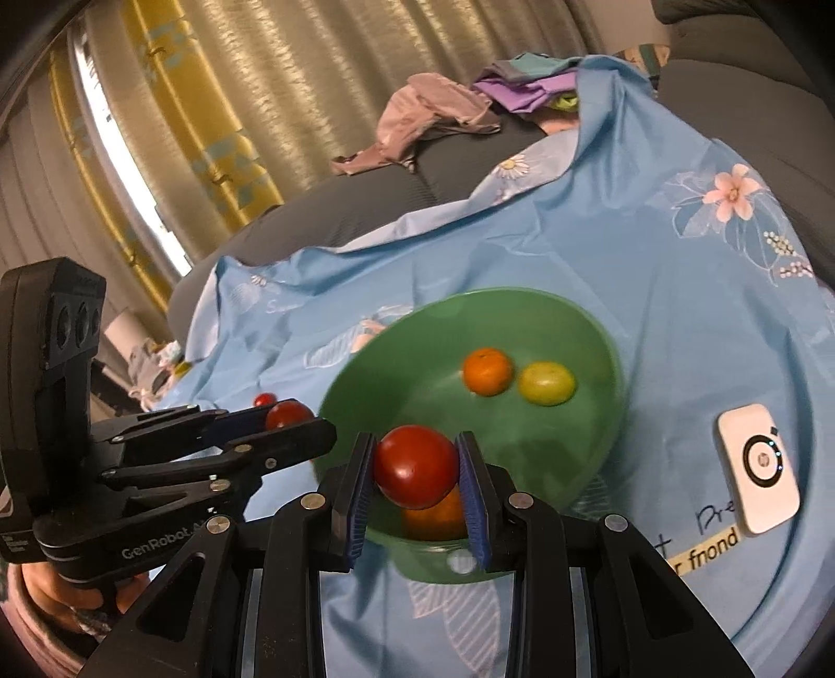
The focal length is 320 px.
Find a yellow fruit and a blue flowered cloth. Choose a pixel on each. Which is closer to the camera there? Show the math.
Yellow fruit: at (546, 385), depth ~ 22.4 cm
Blue flowered cloth: at (645, 222), depth ~ 37.1 cm
Compare the depths: 22.4 < 37.1
Closer: yellow fruit
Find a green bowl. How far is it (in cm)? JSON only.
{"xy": [404, 377], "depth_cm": 28.8}
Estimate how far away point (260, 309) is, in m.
0.643
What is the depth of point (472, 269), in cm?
40.8
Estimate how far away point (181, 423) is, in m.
0.128
